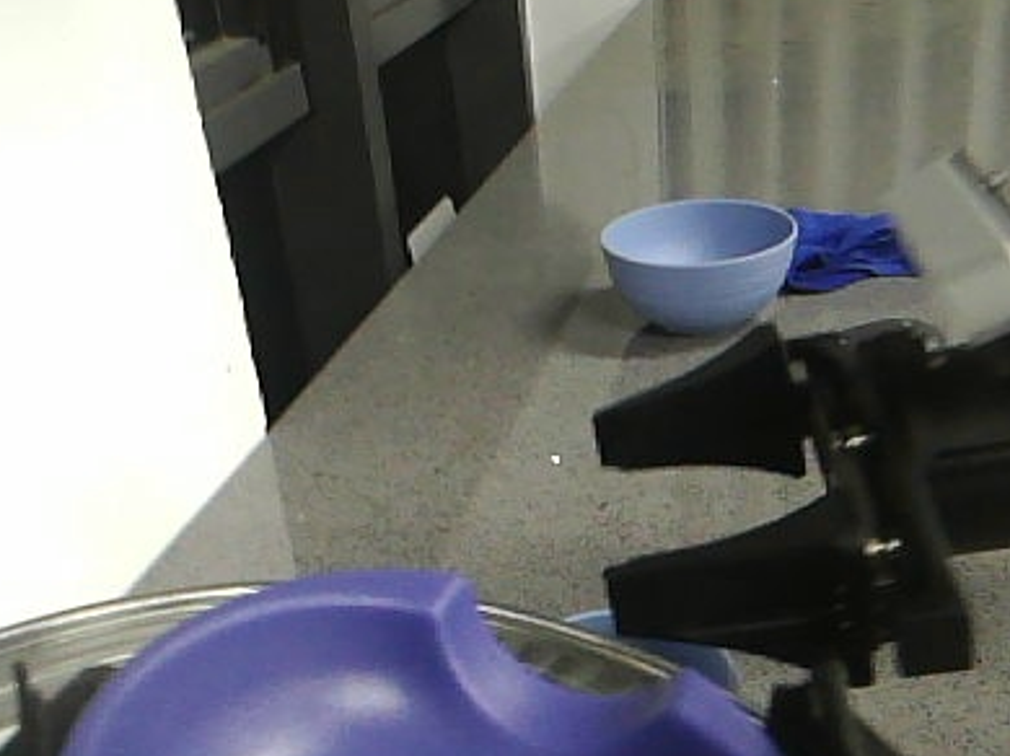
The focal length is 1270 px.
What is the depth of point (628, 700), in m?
0.10
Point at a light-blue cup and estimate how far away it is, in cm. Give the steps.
Location: (700, 280)
Opposite edges: (609, 266), (788, 266)
Size in the image = 788 − 609 = 179 px
Physical size ≈ 12.8 cm
Distance from the camera = focal length × physical size ÷ size in the image = 1270 × 12.8 ÷ 179 = 90.8 cm
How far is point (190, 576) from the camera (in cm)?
73.7
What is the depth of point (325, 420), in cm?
90.9
